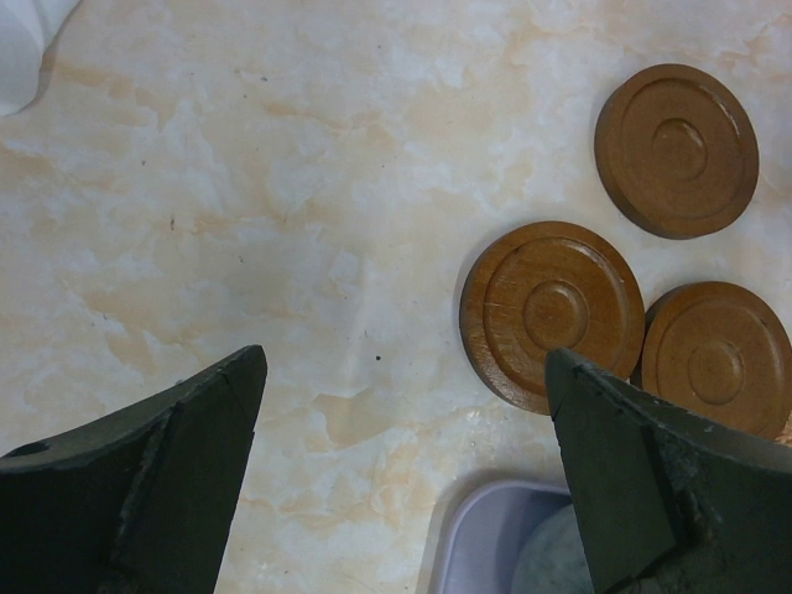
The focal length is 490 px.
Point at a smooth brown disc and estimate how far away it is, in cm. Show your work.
Position in the image: (675, 139)
Edge pixels: (615, 91), (739, 215)
Size in pixels = sqrt((739 - 615)^2 + (215 - 91)^2) = 175 px
Real size: about 10.9 cm
Distance from the camera = focal length * real size / size in pixels = 490 * 10.9 / 175 = 30.5 cm
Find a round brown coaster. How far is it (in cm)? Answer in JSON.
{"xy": [715, 358], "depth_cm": 29.4}
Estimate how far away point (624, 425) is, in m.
0.095
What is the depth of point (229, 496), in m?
0.121
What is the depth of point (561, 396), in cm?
13.3
